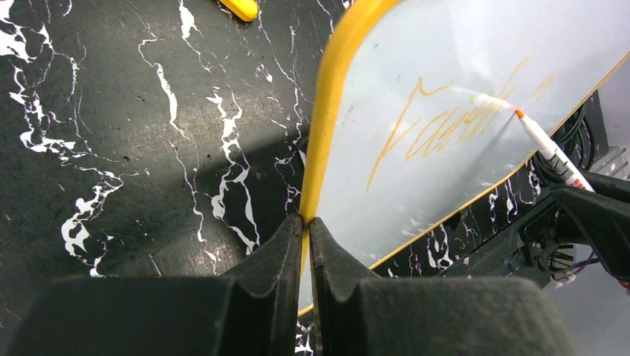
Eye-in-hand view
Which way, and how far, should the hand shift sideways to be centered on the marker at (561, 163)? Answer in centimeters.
That's 17.6 cm to the right.
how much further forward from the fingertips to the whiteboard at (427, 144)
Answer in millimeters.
About 35 mm.
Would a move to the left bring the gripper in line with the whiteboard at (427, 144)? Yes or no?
No.
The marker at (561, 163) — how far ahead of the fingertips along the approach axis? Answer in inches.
About 2.6 in along the axis.
